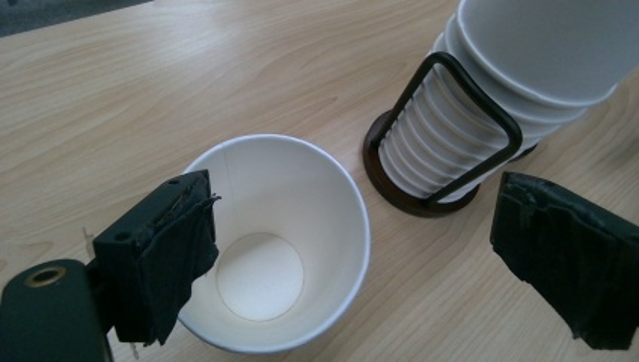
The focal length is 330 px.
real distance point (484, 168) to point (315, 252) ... 11.3 cm
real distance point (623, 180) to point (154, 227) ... 43.4 cm
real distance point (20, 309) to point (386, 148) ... 23.2 cm
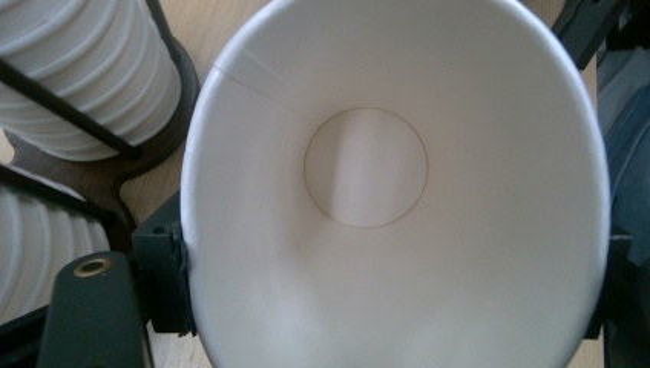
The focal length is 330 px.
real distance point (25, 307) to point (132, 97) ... 9.5 cm
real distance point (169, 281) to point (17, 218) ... 9.3 cm
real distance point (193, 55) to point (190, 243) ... 18.9 cm
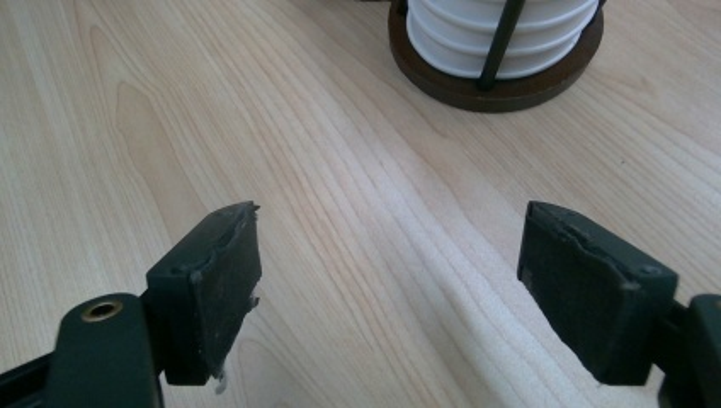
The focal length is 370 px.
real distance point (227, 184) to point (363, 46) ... 10.7 cm
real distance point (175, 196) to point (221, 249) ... 12.9 cm
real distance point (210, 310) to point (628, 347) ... 7.5 cm
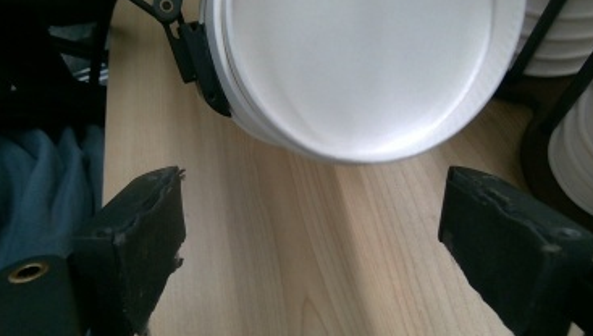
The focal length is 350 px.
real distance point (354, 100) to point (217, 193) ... 13.8 cm
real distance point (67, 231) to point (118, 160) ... 6.3 cm
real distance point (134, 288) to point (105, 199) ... 20.6 cm
